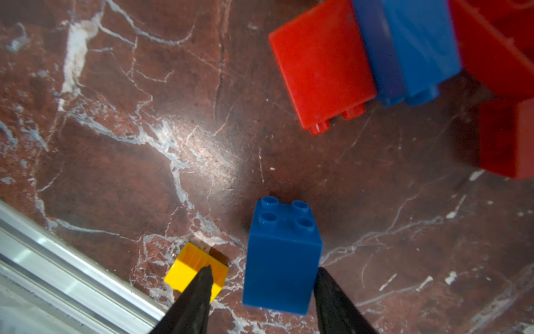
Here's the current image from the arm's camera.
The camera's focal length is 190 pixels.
In a horizontally flipped copy of this photo, is the red lego at 318,44 to the left or right of the yellow brick at 193,259?
(A) left
(B) right
(A)
Pulled directly away from the camera, would the red lego at 318,44 lead the way ahead of the yellow brick at 193,259?
(A) yes
(B) no
(B)
If image x increased to the left instead, would the x of the yellow brick at 193,259 minus the x of the blue lego at 284,251 be negative or positive?
(A) positive
(B) negative
(A)
